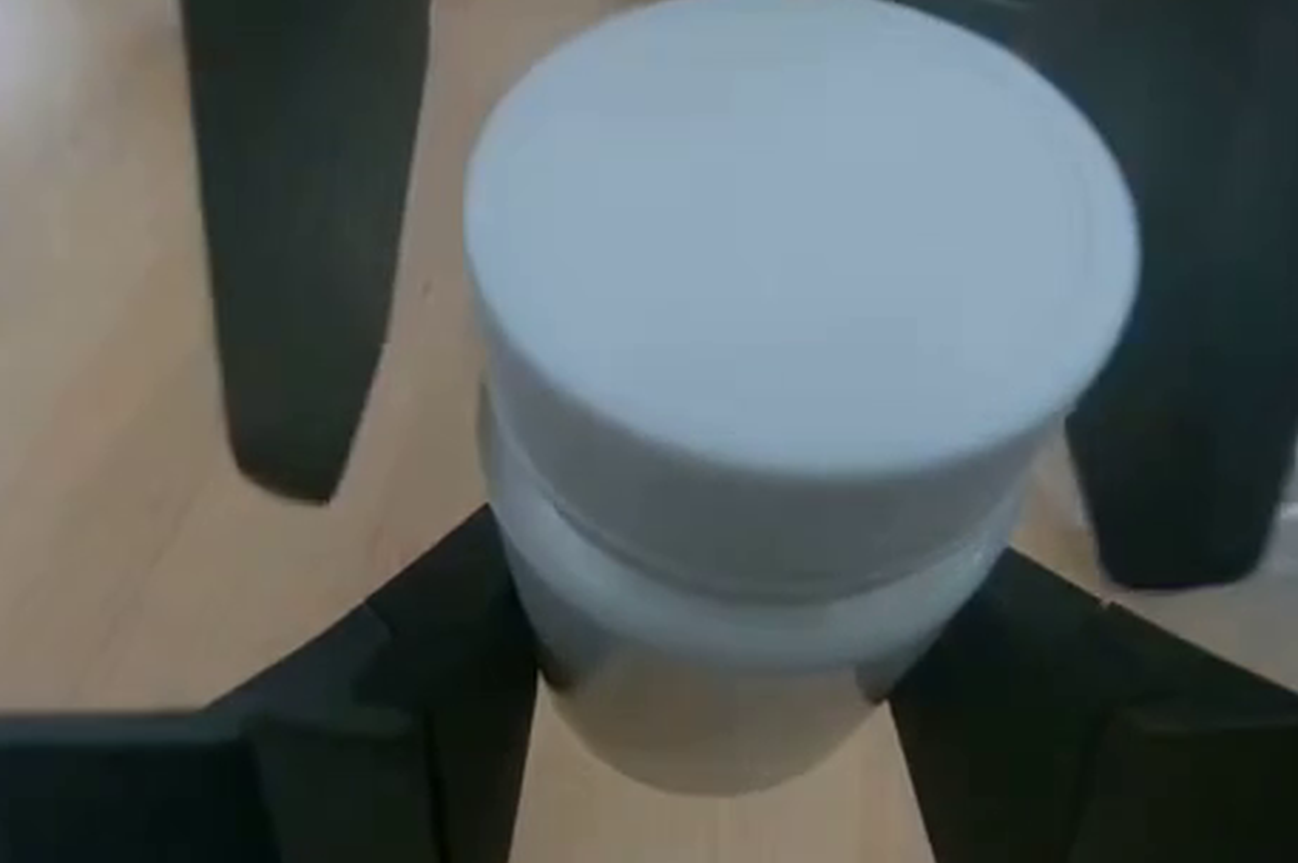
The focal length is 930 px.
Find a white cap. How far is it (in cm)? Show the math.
Location: (805, 217)
Endpoints: (475, 292), (1131, 292)
Size in the image = 1131 − 475 = 656 px
True size ≈ 3.5 cm
Distance = focal length × true size ÷ size in the image = 930 × 3.5 ÷ 656 = 5.0 cm
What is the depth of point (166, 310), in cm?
27.7
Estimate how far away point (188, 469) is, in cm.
25.0
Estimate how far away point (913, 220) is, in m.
0.051
